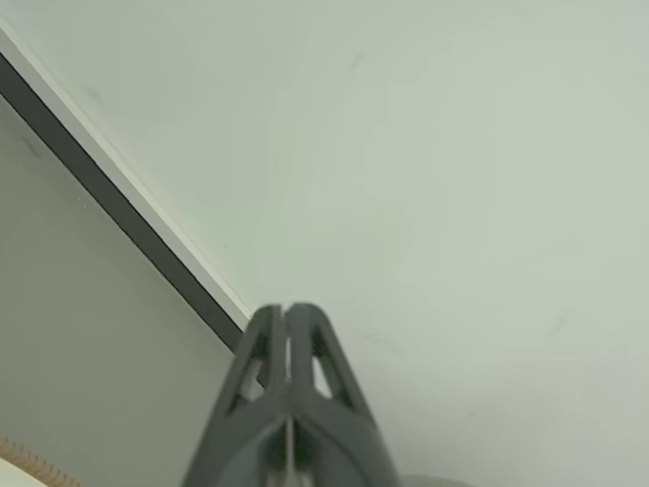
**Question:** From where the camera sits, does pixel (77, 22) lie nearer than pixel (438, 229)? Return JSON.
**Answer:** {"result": true}

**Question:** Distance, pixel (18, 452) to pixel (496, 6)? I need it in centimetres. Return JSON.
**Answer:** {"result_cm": 57}

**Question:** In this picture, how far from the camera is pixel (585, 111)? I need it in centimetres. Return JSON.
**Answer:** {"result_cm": 64}

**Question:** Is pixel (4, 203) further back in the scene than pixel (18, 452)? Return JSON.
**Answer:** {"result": true}

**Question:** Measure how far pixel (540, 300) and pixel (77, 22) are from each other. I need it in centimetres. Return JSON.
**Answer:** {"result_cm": 65}

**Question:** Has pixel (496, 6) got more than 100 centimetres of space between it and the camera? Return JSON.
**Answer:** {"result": false}

